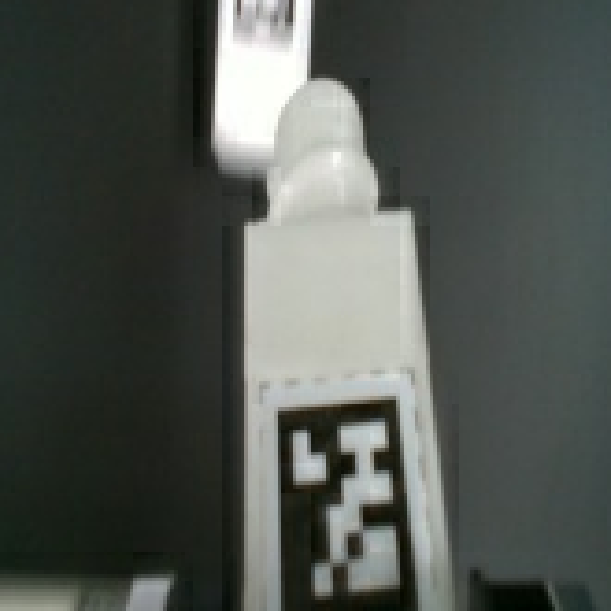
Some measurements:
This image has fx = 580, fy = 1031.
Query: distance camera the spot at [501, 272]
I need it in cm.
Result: approximately 22.5 cm
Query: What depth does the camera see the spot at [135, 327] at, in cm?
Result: approximately 21.2 cm
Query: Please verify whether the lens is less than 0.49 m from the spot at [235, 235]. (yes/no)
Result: yes
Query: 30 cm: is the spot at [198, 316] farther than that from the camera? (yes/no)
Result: no
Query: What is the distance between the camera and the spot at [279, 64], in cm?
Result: approximately 20.4 cm
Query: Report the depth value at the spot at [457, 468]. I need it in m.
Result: approximately 0.221 m
